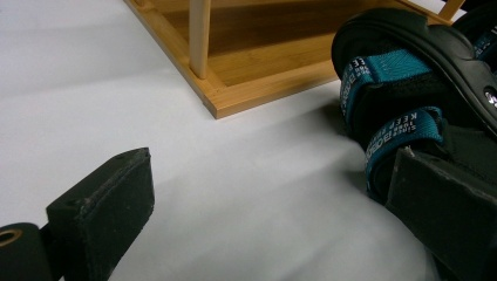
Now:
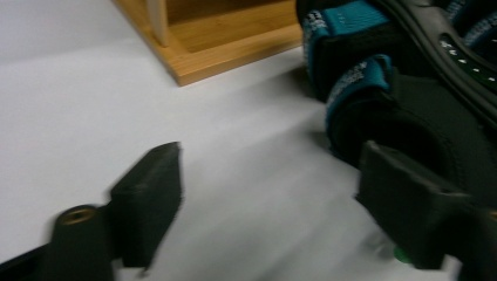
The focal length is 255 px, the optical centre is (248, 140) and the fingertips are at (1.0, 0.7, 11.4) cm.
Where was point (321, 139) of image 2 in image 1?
[357, 180]
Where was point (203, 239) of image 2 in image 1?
out of view
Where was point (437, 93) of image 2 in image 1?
[486, 144]
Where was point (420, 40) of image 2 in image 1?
[464, 91]
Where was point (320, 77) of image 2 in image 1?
[357, 119]
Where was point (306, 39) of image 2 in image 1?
[348, 83]
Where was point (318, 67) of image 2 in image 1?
[356, 109]
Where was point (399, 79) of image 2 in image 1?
[449, 130]
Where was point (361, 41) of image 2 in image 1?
[404, 88]
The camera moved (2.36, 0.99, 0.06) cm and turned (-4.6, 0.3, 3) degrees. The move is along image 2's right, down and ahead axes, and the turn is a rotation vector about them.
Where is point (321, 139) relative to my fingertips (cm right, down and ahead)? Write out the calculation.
Match in image 1: (357, 180)
Lens distortion: small
Corrected for the turn = (357, 180) rotated by (4.6, -0.3, -3) degrees = (356, 154)
Disparity in x = 356 − 321 = 35 px
Pixels from centre = 356 − 248 = 108 px
Depth = (focal length × move right − pixels from centre × move ahead) / disparity = (255 × 2.36 − 108 × 0.06) / 35 = (601.8 − 6.48) / 35 = 595.32 / 35 = 17.0 cm
Right of the camera = (x − centre x) × depth / focal length = (321 − 248) × 17.0 / 255 = 4.9 cm
Down from the camera = (y − centre y) × depth / focal length = (139 − 140) × 17.0 / 255 = -0.1 cm
Offset = (right, down, depth) − fingertips = (4.9, -0.1, 17.0) − (1.0, 0.7, 11.4) = (3.9, -0.8, 5.6) cm
Is that point where the fingertips would close? no
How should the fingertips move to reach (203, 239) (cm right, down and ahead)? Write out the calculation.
Match in image 1: out of view, so can't triangulate
Depth ≈ 12.5 cm
Right of the camera = (x − centre x) × depth / focal length = (203 − 248) × 12.5 / 255 = -2.2 cm
Down from the camera = (y − centre y) × depth / focal length = (239 − 140) × 12.5 / 255 = 4.9 cm
Offset = (right, down, depth) − fingertips = (-2.2, 4.9, 12.5) − (1.0, 0.7, 11.4) = (-3.2, 4.2, 1.1) cm
Is that point where the fingertips would close? no
